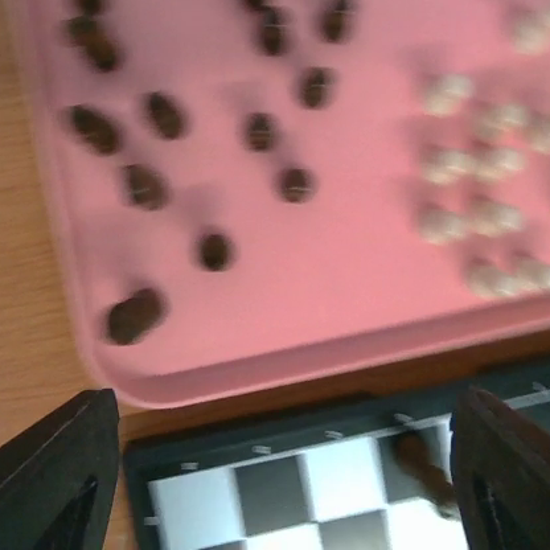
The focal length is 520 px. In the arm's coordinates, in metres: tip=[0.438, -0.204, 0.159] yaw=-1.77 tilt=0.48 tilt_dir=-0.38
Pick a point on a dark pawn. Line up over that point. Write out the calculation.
Dark pawn: at (135, 315)
Going straight down, the gripper lands at: (256, 322)
Gap right in the image ≈ -0.046 m
Gap up in the image ≈ 0.009 m
Image right, in the arm's axes = (cos(yaw), sin(yaw)) = (cos(-1.77), sin(-1.77)) = (-0.198, -0.980)
Image up, in the arm's axes = (-sin(yaw), cos(yaw)) = (0.980, -0.198)
Move = gap right * image right + gap up * image up = -0.046 * (-0.198, -0.980) + 0.009 * (0.980, -0.198) = (0.018, 0.043) m
New position = tip + move = (0.438, -0.204) + (0.018, 0.043) = (0.456, -0.161) m
Distance to move = sqrt(0.018^2 + 0.043^2) = 0.047 m
Lined up to begin with (within 0.02 m)? 0.047 >= 0.02, so no
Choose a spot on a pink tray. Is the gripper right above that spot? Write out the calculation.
Pink tray: at (335, 288)
Going straight down, the gripper lands at: (256, 322)
Gap right in the image ≈ 0.036 m
Gap up in the image ≈ 0.015 m
Image right, in the arm's axes = (cos(yaw), sin(yaw)) = (cos(-1.77), sin(-1.77)) = (-0.198, -0.980)
Image up, in the arm's axes = (-sin(yaw), cos(yaw)) = (0.980, -0.198)
Move = gap right * image right + gap up * image up = 0.036 * (-0.198, -0.980) + 0.015 * (0.980, -0.198) = (0.008, -0.038) m
New position = tip + move = (0.438, -0.204) + (0.008, -0.038) = (0.446, -0.242) m
Distance to move = sqrt(0.008^2 + (-0.038)^2) = 0.039 m
Lined up (within 0.02 m)? 0.039 >= 0.02, so no
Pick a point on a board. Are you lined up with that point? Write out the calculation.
Board: at (311, 477)
Going straight down, the gripper lands at: (256, 322)
Gap right in the image ≈ 0.023 m
Gap up in the image ≈ -0.066 m
Image right, in the arm's axes = (cos(yaw), sin(yaw)) = (cos(-1.77), sin(-1.77)) = (-0.198, -0.980)
Image up, in the arm's axes = (-sin(yaw), cos(yaw)) = (0.980, -0.198)
Move = gap right * image right + gap up * image up = 0.023 * (-0.198, -0.980) + (-0.066) * (0.980, -0.198) = (-0.069, -0.009) m
New position = tip + move = (0.438, -0.204) + (-0.069, -0.009) = (0.369, -0.213) m
Distance to move = sqrt((-0.069)^2 + (-0.009)^2) = 0.070 m
Lined up (within 0.02 m)? 0.070 >= 0.02, so no
